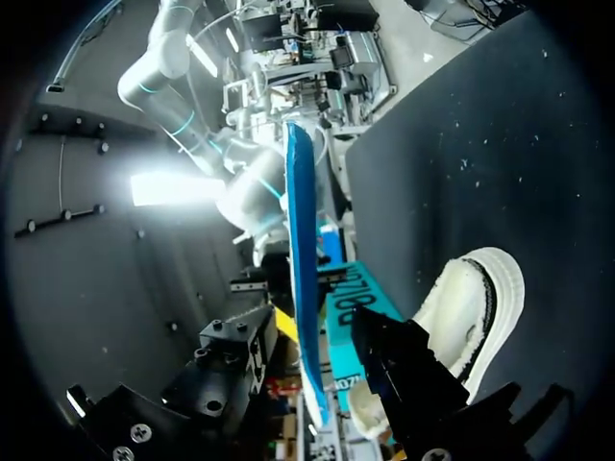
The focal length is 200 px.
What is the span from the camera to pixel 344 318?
40.7 centimetres

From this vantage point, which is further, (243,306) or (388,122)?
(243,306)

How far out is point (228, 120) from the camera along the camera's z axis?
1.189 meters

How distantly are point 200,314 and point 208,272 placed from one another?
46.98 inches

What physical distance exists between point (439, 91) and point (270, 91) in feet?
6.327

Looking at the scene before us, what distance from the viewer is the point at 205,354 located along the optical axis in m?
0.068

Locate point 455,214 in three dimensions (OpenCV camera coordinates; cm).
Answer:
(14.5, -2.4, 17.6)

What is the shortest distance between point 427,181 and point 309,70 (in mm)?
2128

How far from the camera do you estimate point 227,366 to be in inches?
2.57

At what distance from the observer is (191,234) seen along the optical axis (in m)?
3.640

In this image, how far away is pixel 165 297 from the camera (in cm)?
247.8

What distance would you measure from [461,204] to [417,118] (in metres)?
0.120

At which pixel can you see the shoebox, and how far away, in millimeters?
(342,338), 347 millimeters

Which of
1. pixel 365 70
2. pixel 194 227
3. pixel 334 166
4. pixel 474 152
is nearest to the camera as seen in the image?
pixel 474 152

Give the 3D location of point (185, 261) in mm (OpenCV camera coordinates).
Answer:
(-2354, 430, 3103)

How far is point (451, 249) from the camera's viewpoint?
0.191 meters

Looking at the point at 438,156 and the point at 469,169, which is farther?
the point at 438,156

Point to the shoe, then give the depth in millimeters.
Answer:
[471,316], 105 millimeters

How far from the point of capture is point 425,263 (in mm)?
259
